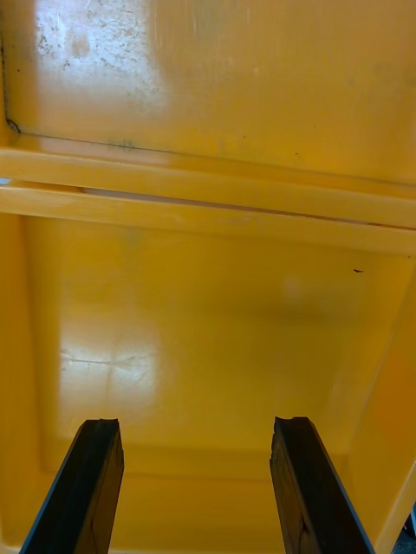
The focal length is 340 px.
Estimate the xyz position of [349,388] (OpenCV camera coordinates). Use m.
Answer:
(0.136, 0.109, 0.307)

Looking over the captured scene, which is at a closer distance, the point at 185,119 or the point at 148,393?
the point at 185,119

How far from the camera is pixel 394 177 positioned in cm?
23.9

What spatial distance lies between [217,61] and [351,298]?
199mm

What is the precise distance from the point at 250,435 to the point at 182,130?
277 mm

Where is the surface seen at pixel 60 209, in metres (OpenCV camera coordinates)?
(-0.073, -0.031, 0.179)

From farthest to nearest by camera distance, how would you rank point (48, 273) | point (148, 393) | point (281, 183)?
point (148, 393) → point (48, 273) → point (281, 183)

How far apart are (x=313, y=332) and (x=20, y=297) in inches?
9.23

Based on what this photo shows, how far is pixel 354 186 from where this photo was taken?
0.233 m

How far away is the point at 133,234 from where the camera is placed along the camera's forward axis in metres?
0.249

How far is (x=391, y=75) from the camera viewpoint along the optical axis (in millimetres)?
216

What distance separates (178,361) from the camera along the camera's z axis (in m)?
0.290

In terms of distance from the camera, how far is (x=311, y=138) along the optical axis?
0.229 meters

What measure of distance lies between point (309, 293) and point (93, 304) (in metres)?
0.172

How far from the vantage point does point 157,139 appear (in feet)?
0.743

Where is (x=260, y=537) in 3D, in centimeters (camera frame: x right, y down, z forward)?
(5.6, 24.8, 30.9)

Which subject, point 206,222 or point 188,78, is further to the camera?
point 188,78

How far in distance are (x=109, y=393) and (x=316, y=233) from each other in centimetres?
22.5

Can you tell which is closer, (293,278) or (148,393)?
(293,278)

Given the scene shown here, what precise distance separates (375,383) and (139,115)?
0.295m

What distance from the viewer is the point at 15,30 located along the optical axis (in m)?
0.203

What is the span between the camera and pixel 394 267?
0.265 metres

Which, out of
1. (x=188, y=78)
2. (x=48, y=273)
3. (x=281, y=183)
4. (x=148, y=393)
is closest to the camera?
(x=281, y=183)
